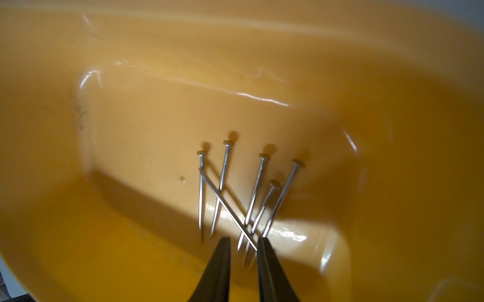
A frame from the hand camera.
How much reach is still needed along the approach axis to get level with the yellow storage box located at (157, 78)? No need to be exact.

6 cm

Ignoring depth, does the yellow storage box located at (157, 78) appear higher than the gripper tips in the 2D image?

Yes

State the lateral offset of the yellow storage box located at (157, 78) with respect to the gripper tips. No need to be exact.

Left by 6 cm

